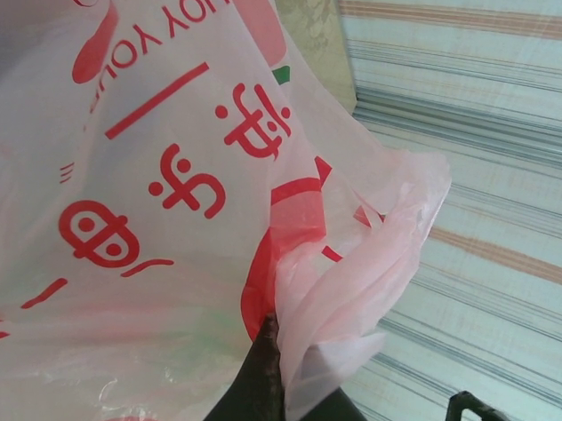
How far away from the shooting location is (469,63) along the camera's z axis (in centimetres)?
61.6

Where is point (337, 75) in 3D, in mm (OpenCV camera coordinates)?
(106, -255, 650)

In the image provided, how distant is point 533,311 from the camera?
0.689 metres

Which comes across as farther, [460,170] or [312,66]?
[460,170]

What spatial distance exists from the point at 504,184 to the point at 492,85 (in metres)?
0.222

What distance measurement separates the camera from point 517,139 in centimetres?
74.1

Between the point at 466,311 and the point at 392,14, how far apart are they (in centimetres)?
59.4

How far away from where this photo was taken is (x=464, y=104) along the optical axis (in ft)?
2.422

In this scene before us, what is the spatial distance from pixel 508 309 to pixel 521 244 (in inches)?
5.37

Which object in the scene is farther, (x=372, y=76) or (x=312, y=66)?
(x=372, y=76)

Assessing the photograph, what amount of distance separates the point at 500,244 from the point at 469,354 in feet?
0.778

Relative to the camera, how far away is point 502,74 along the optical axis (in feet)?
1.998

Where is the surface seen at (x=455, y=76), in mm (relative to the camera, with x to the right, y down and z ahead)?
(337, -258, 665)

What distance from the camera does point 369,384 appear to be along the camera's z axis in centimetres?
75.1

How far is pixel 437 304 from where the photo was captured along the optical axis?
743mm

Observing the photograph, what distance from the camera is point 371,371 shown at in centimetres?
75.6

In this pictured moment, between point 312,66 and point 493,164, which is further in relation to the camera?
point 493,164

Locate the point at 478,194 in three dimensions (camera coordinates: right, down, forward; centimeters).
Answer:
(43.4, -3.6, 75.9)

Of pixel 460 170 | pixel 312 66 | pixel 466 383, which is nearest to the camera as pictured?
pixel 312 66

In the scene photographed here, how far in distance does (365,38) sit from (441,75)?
167 millimetres

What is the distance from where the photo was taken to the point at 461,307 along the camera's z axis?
72.8 cm

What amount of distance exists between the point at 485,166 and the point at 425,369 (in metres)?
0.457

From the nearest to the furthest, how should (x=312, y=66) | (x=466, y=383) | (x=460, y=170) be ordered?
(x=312, y=66) → (x=466, y=383) → (x=460, y=170)
